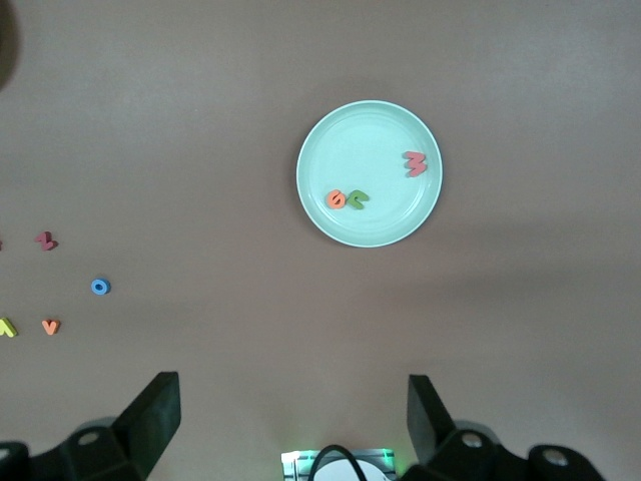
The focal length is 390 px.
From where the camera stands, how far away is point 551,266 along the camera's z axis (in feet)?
1.912

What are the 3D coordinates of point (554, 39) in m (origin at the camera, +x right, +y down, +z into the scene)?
(0.304, -0.266, 0.505)

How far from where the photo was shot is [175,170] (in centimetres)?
55.8

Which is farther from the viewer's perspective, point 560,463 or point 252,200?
point 252,200

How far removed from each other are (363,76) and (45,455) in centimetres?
51.8

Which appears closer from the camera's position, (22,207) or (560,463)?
(560,463)

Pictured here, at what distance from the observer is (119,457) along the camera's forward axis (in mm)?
101

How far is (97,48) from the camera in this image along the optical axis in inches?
20.37

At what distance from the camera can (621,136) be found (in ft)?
1.750

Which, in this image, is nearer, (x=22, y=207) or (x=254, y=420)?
(x=22, y=207)

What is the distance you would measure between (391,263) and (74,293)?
501 millimetres

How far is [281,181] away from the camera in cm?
55.9

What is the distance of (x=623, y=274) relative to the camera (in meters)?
0.584

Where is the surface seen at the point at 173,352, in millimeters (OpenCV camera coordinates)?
(-246, 181, 635)

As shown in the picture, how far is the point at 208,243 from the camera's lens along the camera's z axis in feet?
1.919

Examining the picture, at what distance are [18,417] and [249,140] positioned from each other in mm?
634

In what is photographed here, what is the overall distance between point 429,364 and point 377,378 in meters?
0.088

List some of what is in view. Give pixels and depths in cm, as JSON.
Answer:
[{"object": "green plate", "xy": [367, 135], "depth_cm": 53.5}]
